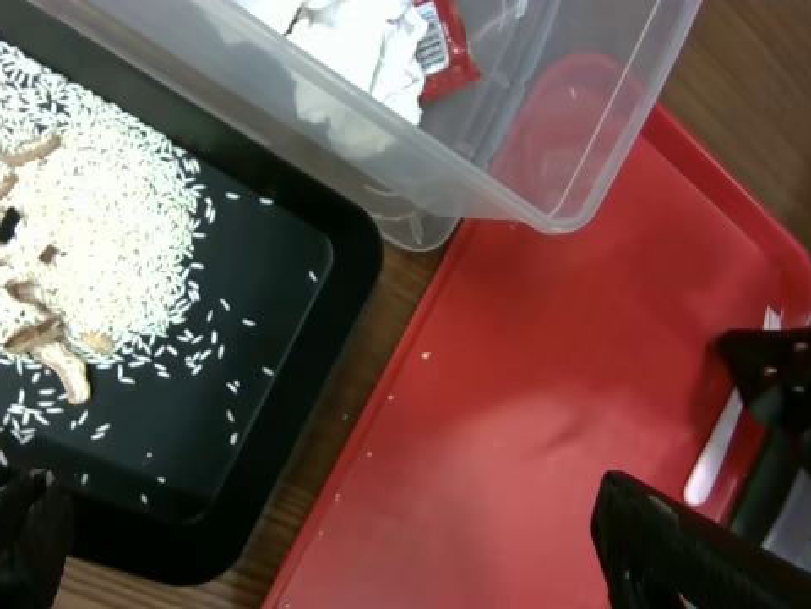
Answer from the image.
How far does the arm still need to advance before the fingertips are even with the red snack wrapper? Use cm.

24.2

Where is the red snack wrapper left-right relative to the gripper fingers, and how far? Use cm. Positive means left.

-6.2

up or down in the cam view to aim at the red snack wrapper

up

